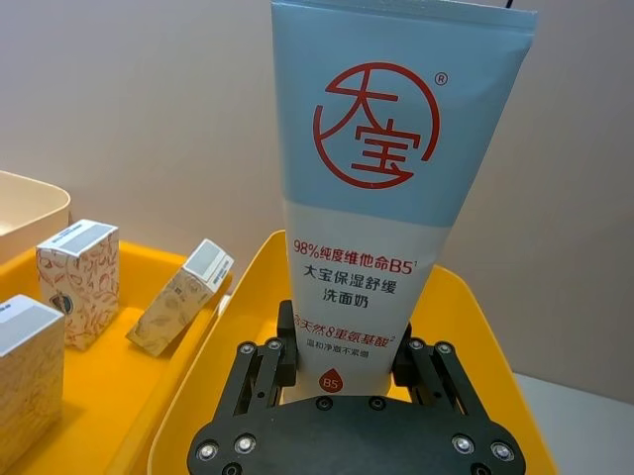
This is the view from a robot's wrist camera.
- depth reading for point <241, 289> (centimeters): 29.5
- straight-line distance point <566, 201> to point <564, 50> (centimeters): 13.9
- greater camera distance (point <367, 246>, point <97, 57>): point <97, 57>
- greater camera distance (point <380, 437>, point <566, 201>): point <566, 201>
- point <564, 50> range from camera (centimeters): 33.3
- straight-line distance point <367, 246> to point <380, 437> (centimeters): 5.5
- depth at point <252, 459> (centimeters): 10.5
